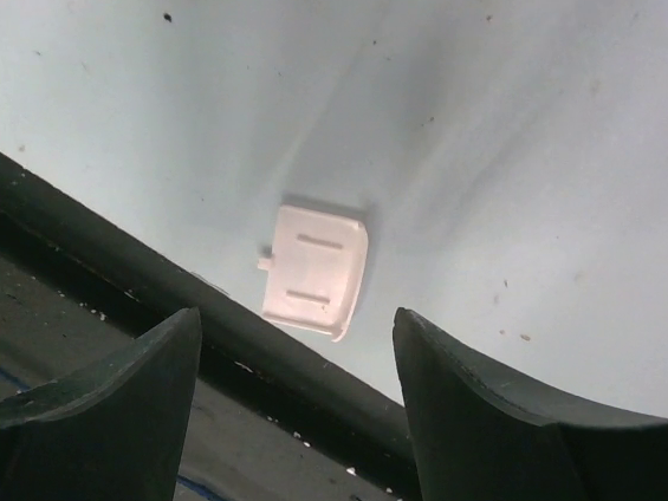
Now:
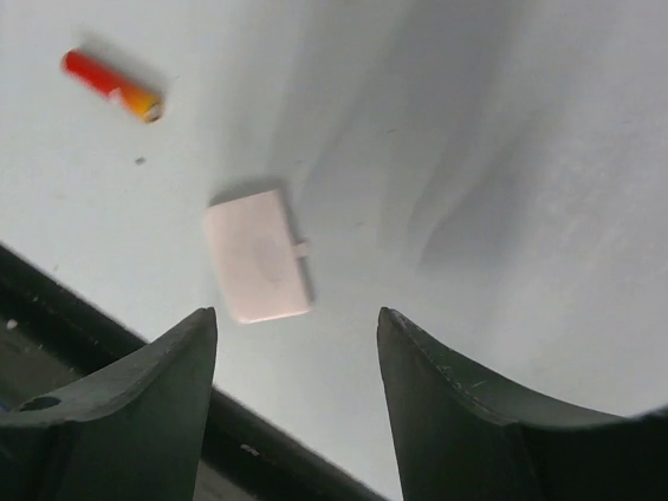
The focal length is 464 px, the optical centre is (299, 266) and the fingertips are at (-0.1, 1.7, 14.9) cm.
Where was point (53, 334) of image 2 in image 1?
[4, 237]
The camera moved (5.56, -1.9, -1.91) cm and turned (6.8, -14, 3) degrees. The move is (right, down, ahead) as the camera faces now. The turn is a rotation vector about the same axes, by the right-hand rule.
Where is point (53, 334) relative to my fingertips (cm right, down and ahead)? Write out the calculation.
In image 1: (4, 237)
Lens distortion: small
With the camera's turn undone = (4, 237) rotated by (-6.8, 14, -3) degrees = (144, 304)
Disparity in x = 144 - 53 = 91 px
Pixels from centre = 144 - 299 = -155 px
Depth = (focal length · move right - pixels from centre · move ahead) / disparity = (464 · 5.56 - (-155) · (-1.91)) / 91 = (2579.84 - 296.05) / 91 = 2283.79 / 91 = 25.1 cm
Right of the camera = (x - centre x) · depth / focal length = (53 - 299) · 25.1 / 464 = -13.3 cm
Down from the camera = (y - centre y) · depth / focal length = (334 - 266) · 25.1 / 464 = 3.7 cm
Offset = (right, down, depth) - fingertips = (-13.3, 3.7, 25.1) - (-0.1, 1.7, 14.9) = (-13.2, 2.0, 10.2) cm
Between the fingers? no
